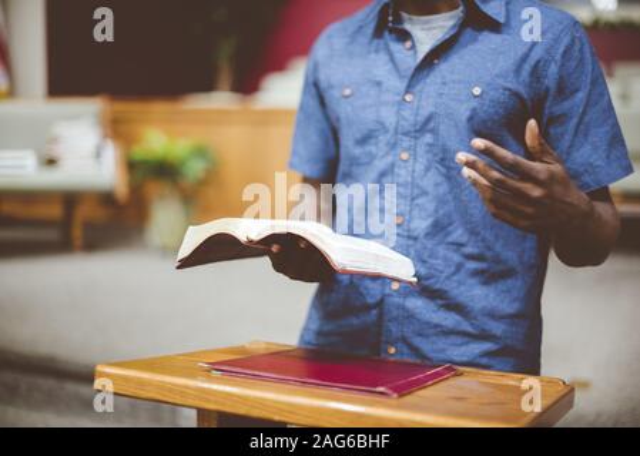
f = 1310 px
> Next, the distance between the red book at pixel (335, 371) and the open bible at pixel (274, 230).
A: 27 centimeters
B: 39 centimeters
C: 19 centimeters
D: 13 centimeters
C
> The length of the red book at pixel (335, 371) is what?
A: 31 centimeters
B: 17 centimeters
A
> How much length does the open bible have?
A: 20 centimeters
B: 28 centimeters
B
